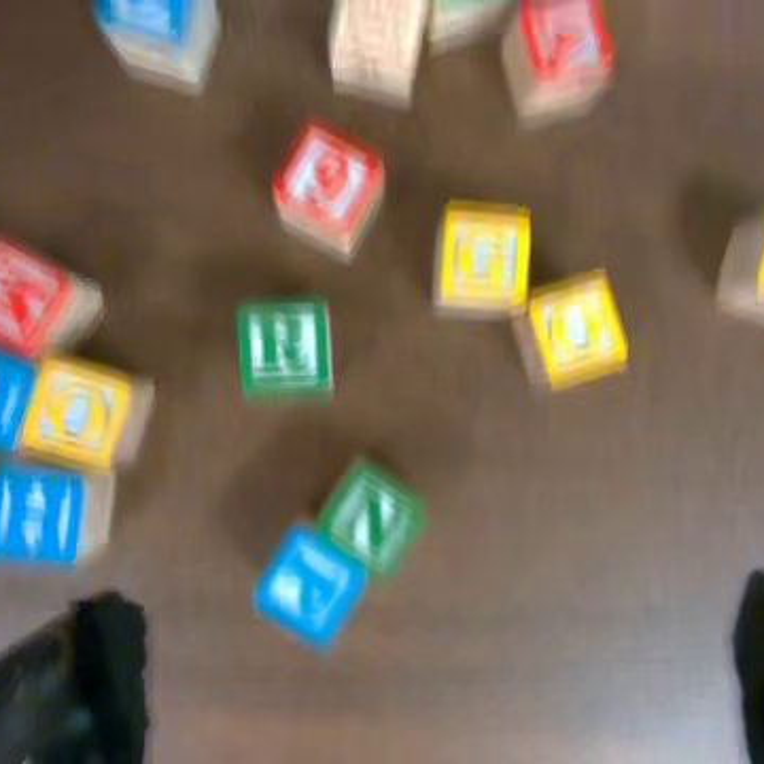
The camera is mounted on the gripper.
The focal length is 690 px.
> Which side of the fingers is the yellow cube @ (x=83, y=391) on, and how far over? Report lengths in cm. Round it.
11 centimeters to the left.
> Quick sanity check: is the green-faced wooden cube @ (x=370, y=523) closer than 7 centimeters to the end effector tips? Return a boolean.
False
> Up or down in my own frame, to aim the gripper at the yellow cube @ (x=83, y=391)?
Down.
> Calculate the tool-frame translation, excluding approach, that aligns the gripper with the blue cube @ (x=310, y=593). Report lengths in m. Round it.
0.04 meters to the left, 0.10 meters down.
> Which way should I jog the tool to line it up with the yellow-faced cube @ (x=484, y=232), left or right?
Right.
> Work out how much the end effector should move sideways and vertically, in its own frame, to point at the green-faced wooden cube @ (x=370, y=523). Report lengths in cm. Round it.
2 centimeters to the left, 8 centimeters down.
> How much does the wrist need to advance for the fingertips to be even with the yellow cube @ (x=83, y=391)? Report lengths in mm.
138 millimeters.
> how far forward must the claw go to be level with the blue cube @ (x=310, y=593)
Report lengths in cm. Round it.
11 centimeters.
